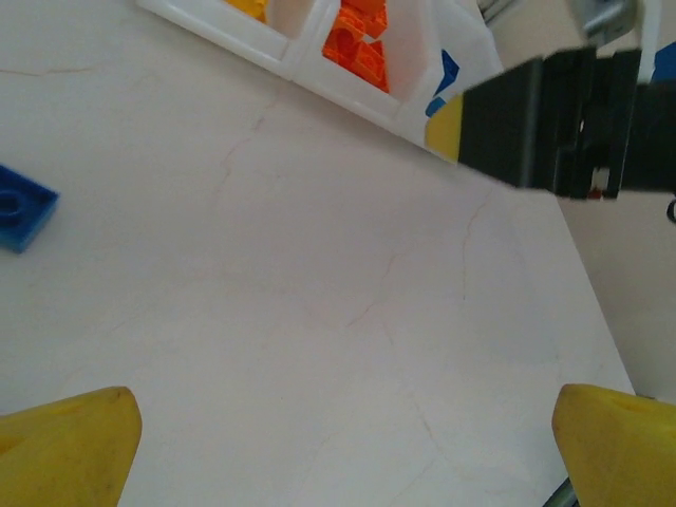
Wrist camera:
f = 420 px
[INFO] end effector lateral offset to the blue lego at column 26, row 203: left 16.2 centimetres
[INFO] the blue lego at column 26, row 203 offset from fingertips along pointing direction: 13.0 centimetres
